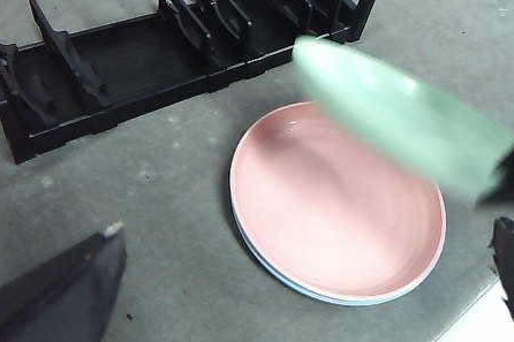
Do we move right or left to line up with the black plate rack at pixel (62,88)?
left
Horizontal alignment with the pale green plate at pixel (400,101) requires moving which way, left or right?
right
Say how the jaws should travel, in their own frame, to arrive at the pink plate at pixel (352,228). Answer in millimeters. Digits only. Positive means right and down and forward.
36, 195, 302
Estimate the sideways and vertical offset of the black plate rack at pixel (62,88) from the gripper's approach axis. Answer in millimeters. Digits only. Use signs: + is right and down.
-237, 84
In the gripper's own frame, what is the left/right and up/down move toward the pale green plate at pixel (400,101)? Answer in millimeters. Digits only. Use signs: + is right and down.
68, 64
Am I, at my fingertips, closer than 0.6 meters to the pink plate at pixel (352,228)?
yes
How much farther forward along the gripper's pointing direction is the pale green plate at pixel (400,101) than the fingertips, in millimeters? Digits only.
276
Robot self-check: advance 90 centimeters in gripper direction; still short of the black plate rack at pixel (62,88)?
no
